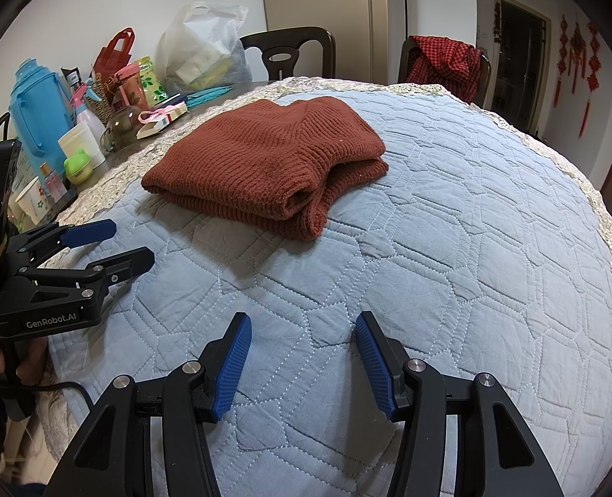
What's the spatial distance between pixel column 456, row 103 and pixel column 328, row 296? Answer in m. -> 0.497 m
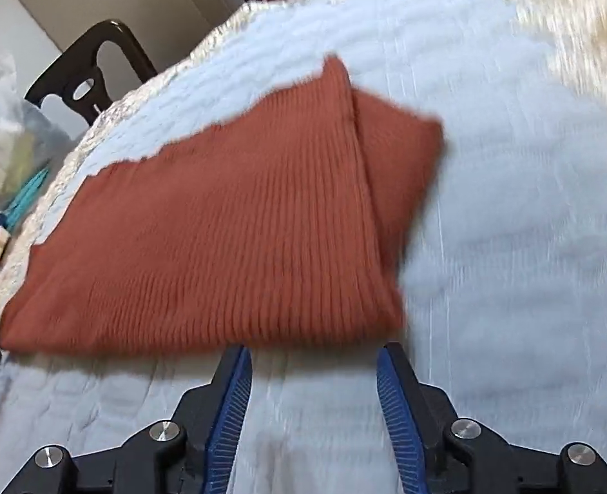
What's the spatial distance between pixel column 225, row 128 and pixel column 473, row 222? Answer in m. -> 0.213 m
